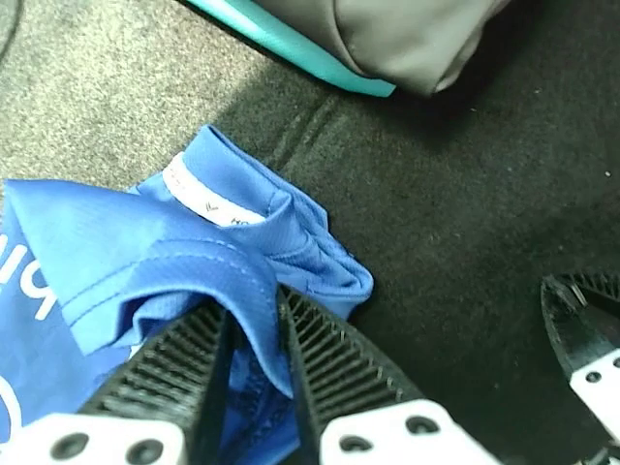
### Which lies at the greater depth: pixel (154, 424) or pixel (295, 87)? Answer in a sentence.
Comparing pixel (154, 424) with pixel (295, 87), the object at greater depth is pixel (295, 87).

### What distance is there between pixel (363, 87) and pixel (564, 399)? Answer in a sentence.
In the real scene, pixel (363, 87) and pixel (564, 399) are separated by 15.7 centimeters, point to point.

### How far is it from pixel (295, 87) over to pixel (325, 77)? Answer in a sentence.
A string stretched from pixel (295, 87) to pixel (325, 77) would measure 1.3 centimeters.

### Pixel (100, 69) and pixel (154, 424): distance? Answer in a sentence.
The vector from pixel (100, 69) to pixel (154, 424) has a length of 15.6 centimeters.

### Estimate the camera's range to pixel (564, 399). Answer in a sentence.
The z-distance from the camera to pixel (564, 399) is 18.9 centimeters.

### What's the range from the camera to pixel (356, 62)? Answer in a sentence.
The distance between the camera and pixel (356, 62) comes out to 14.5 centimeters.

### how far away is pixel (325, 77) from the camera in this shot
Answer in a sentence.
The z-distance from the camera to pixel (325, 77) is 17.7 centimeters.

